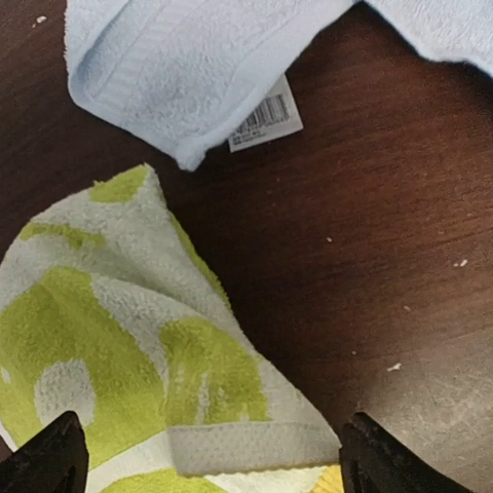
required lateral move for the yellow-green towel at [104, 323] = left
the yellow-green towel at [104, 323] forward distance from tips along the gripper's axis = 3.0 cm
jaw tip to the white tag at [275, 118] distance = 11.6 cm
Up/down (gripper camera) from the gripper's centerline to the yellow-green towel at [104, 323] = up
